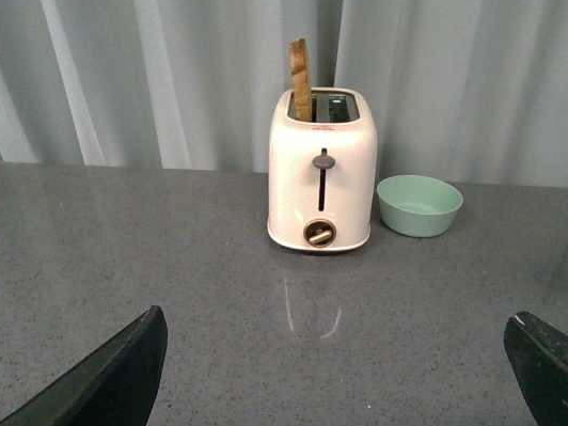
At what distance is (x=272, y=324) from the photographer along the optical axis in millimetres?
444

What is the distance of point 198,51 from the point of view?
0.69 metres

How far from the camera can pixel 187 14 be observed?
0.66 m

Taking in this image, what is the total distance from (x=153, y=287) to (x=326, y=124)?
0.911 ft

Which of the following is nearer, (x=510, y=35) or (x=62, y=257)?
(x=62, y=257)

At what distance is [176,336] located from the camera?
42.8 cm

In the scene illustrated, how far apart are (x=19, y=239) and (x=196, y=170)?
0.32m

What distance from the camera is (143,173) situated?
799 millimetres

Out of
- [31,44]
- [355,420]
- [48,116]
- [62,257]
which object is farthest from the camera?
[48,116]

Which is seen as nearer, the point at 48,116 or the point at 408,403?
the point at 408,403

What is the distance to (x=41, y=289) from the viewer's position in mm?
497

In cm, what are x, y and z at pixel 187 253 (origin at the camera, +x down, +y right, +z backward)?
(5.4, -12.7, -56.2)

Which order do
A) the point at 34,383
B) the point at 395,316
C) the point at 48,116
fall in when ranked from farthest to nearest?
the point at 48,116, the point at 395,316, the point at 34,383

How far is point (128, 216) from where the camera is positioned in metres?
0.65

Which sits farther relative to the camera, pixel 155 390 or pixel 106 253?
pixel 106 253

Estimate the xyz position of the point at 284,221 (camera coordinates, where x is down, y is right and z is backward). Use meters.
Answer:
(0.011, 0.001, -0.529)

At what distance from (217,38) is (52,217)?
37.7 centimetres

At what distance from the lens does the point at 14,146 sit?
2.637 feet

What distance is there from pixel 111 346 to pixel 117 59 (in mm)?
738

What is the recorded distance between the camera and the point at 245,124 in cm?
75.9

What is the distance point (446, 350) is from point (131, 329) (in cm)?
39.0

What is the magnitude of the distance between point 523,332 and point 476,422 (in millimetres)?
308

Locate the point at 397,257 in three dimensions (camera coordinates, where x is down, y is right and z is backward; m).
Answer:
(0.059, 0.148, -0.550)
